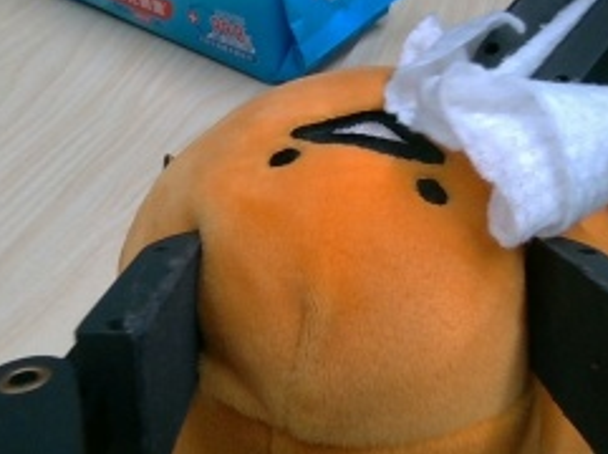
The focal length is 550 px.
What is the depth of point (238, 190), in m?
0.089
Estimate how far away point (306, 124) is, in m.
0.100
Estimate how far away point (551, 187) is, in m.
0.090
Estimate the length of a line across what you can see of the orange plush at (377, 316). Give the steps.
True size ~ 5.4 cm
Edges: (200, 376), (523, 268)
Size in the image = sqrt((523 - 200)**2 + (376 - 268)**2) = 341 px
